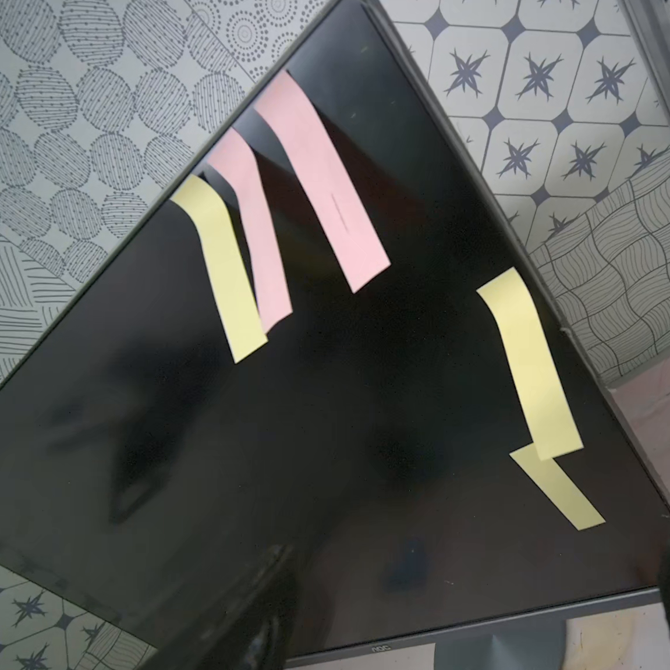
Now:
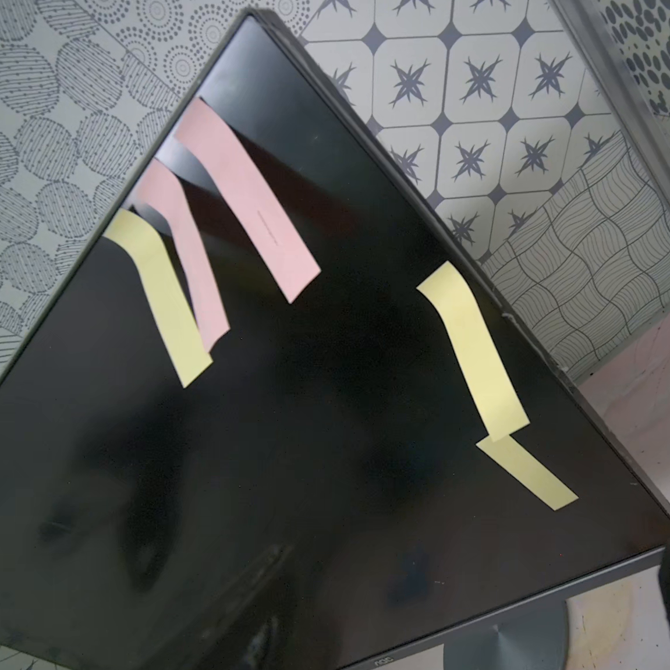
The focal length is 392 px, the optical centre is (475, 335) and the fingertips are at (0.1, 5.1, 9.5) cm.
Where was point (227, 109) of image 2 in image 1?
[313, 86]
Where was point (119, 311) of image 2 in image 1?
[170, 271]
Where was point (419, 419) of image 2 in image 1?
[435, 410]
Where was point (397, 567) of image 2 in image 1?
[395, 552]
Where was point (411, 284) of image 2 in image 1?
[471, 286]
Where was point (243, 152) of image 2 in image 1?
[324, 133]
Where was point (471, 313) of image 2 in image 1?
[530, 323]
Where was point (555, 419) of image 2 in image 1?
[595, 440]
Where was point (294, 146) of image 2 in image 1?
[374, 133]
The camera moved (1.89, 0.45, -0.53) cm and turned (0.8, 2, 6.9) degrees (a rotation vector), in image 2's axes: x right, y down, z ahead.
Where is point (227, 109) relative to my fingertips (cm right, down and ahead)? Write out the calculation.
In image 1: (313, 86)
Lens distortion: small
Corrected for the turn = (313, 86) rotated by (-0.8, -2, -6.9) degrees = (269, 112)
Shift in x = 269 - 227 = 42 px
Pixels from centre = 269 - 475 = -206 px
Depth = (focal length × move right - pixels from centre × move ahead) / shift = (392 × 1.89 - (-206) × (-0.53)) / 42 = (740.88 - 109.18) / 42 = 631.7 / 42 = 15.0 cm
Right of the camera ≈ -9.5 cm
Down from the camera ≈ -8.1 cm
Offset = (right, down, depth) - fingertips = (-9.5, -8.1, 15.0) - (0.1, 5.1, 9.5) = (-9.6, -13.2, 5.5) cm
Between the fingers? no
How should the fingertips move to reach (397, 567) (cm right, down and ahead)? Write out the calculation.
In image 1: (395, 552)
Lens distortion: small, but non-square pixels can throw off triangulation
Estimated depth ≈ 29.8 cm
Right of the camera ≈ -5.9 cm
Down from the camera ≈ 16.5 cm
Offset = (right, down, depth) - fingertips = (-5.9, 16.5, 29.8) - (0.1, 5.1, 9.5) = (-6.0, 11.4, 20.3) cm
Between the fingers? no
